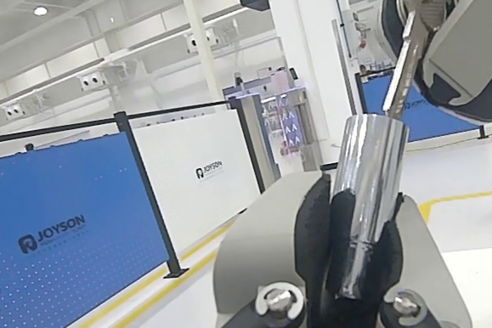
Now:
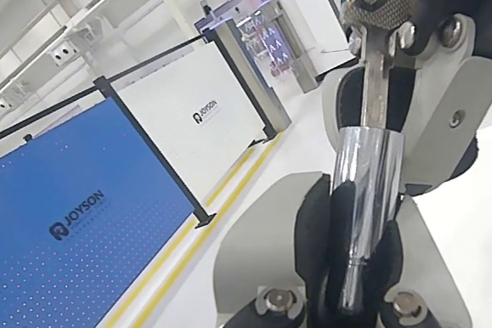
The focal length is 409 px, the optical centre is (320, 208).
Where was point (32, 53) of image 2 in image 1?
[63, 73]
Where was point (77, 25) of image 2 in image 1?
[114, 60]
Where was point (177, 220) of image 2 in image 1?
[147, 266]
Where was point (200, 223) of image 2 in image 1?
[170, 273]
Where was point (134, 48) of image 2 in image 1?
[160, 96]
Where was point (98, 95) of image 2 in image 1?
[112, 127]
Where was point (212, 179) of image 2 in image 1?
[195, 236]
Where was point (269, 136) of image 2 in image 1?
hidden
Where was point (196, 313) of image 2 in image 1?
out of view
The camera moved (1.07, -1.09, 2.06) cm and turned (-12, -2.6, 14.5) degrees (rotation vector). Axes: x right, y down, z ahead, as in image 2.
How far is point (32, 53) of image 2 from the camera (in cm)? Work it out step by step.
Same point in image 1: (63, 73)
Lens distortion: too large to triangulate
Depth: about 571.5 cm
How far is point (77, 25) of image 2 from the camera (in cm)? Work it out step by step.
Same point in image 1: (114, 60)
Lens distortion: too large to triangulate
Depth: about 562.6 cm
